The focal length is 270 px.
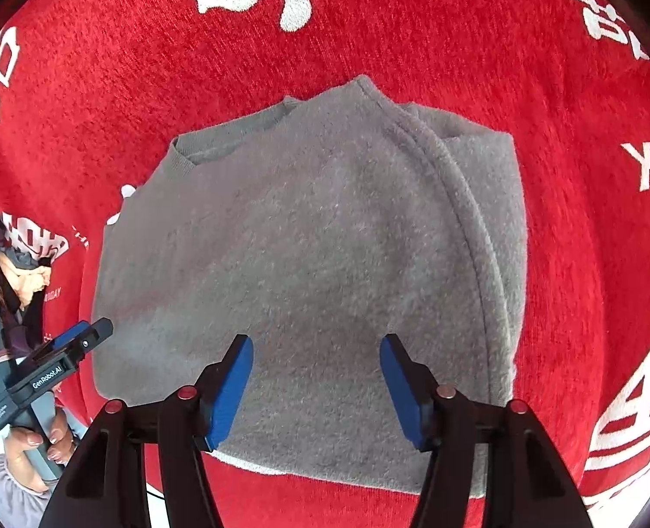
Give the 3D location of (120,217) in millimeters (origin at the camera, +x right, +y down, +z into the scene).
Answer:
(-270, -64, 273)

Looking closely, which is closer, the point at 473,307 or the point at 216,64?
the point at 473,307

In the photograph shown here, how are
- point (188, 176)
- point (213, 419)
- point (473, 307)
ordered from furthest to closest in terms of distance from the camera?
point (188, 176)
point (473, 307)
point (213, 419)

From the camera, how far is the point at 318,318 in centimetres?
14.6

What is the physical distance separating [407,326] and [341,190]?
85 mm

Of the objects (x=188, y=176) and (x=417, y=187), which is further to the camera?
(x=188, y=176)

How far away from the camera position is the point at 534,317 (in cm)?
11.9

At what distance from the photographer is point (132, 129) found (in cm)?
20.6

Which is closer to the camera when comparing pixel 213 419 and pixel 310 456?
pixel 213 419

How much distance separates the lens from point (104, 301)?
0.243 metres

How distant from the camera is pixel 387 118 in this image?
0.155 m

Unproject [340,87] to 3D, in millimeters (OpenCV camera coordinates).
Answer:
(14, -142, 179)

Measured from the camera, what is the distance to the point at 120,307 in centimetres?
22.5

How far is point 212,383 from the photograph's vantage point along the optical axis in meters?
0.078

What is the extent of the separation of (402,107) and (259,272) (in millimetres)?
158

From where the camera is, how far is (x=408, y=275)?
132 millimetres

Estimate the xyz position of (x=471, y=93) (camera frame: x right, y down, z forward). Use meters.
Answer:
(0.124, -0.143, 0.163)

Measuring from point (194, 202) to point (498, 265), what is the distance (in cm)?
24.1

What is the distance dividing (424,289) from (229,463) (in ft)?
0.635

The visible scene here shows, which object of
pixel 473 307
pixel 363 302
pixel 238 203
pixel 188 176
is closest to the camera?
pixel 473 307

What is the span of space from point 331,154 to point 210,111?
145 millimetres

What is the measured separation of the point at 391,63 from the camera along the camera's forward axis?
0.169 metres

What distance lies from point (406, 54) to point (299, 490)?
0.344 metres
